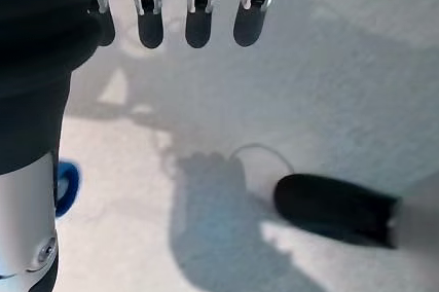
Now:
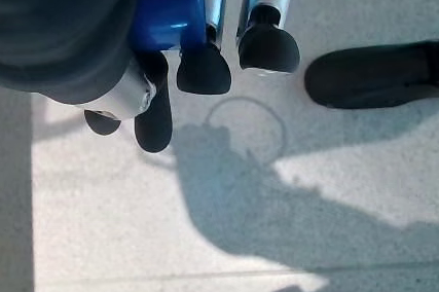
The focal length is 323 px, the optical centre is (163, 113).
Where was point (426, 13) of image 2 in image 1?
[404, 166]
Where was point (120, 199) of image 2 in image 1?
[84, 244]
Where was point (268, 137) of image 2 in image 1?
[228, 232]
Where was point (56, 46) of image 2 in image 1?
on the gripper
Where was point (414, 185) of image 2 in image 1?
out of view
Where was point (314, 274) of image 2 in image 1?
out of view
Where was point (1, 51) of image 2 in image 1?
on the gripper
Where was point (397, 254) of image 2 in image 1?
out of view
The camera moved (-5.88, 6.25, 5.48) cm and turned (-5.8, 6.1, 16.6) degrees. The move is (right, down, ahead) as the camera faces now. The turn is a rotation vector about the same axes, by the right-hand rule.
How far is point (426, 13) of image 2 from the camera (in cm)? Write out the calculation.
Same point in image 1: (404, 166)
Lens distortion: small
With the camera's turn undone = (404, 166) rotated by (5.8, -6.1, -16.6) degrees = (355, 70)
Disparity in x = 355 − 426 = -71 px
Pixels from centre = 355 − 163 = 192 px
Depth = (focal length × move right − pixels from centre × move ahead) / disparity = (323 × (-5.88) − 192 × 5.48) / (-71) = (-1899.24 − 1052.16) / (-71) = -2951.4 / (-71) = 41.6 cm
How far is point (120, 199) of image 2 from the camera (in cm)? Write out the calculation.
Same point in image 1: (84, 244)
Lens distortion: small
With the camera's turn undone = (84, 244) rotated by (5.8, -6.1, -16.6) degrees = (87, 232)
Disparity in x = 87 − 120 = -33 px
Pixels from centre = 87 − 163 = -76 px
Depth = (focal length × move right − pixels from centre × move ahead) / disparity = (323 × (-5.88) − (-76) × 5.48) / (-33) = (-1899.24 − (-416.48)) / (-33) = -1482.76 / (-33) = 44.9 cm
